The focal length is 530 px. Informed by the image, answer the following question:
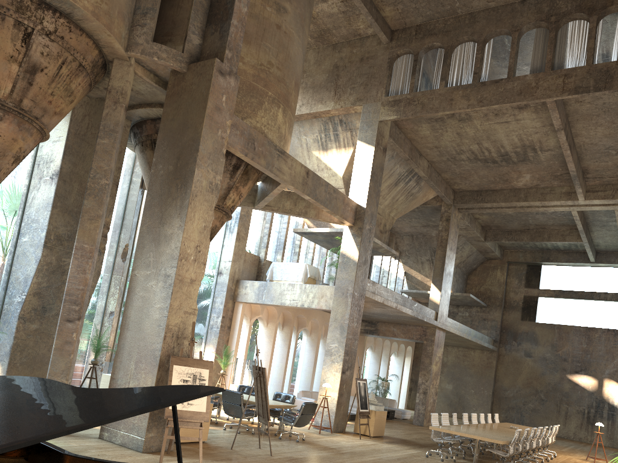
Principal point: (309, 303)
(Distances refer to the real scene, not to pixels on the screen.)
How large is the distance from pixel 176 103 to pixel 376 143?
7.32 metres

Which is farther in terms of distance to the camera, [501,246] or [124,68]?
[501,246]

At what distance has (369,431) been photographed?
1421 centimetres

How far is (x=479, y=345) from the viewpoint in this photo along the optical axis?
85.0ft

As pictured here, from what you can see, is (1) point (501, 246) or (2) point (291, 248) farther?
(2) point (291, 248)

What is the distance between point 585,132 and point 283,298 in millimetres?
9870

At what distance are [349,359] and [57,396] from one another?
12.9 meters

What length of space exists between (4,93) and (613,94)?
1318 centimetres

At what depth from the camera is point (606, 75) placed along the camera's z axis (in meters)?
12.0

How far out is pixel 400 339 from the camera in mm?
21801

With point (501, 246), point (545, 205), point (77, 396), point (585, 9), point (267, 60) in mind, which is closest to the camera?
point (77, 396)

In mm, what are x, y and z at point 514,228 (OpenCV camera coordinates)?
(9565, -3493, 24685)

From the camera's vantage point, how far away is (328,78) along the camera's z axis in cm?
1629

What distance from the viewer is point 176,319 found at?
27.8ft

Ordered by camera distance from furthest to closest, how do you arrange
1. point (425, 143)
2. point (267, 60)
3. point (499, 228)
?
point (499, 228) > point (425, 143) > point (267, 60)

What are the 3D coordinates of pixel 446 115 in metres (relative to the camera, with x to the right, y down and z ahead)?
(3.98, -5.42, 15.29)

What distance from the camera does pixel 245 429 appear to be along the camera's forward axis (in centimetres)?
1224

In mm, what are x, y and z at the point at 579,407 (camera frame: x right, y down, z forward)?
(13214, 5117, 25892)

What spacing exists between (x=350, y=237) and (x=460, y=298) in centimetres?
1422

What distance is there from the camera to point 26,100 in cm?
823

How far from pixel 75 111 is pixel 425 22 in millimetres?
9805

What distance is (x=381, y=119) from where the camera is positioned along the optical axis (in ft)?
49.2

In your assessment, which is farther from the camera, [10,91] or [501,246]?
[501,246]
